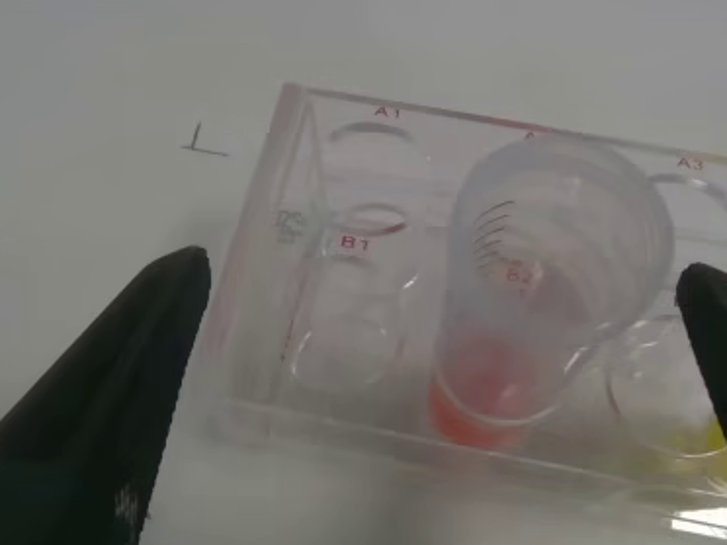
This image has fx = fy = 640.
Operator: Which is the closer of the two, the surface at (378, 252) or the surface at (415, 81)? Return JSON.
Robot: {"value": "surface at (378, 252)"}
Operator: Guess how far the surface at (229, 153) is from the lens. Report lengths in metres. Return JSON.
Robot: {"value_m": 0.239}
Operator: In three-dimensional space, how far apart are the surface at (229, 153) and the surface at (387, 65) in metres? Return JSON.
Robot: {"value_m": 0.072}
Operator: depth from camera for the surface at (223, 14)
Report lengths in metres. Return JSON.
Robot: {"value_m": 0.269}
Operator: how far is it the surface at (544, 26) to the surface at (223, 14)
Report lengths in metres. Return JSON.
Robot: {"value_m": 0.132}
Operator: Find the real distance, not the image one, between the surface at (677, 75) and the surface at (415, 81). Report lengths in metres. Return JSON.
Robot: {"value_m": 0.105}
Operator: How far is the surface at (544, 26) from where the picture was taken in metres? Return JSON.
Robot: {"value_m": 0.263}
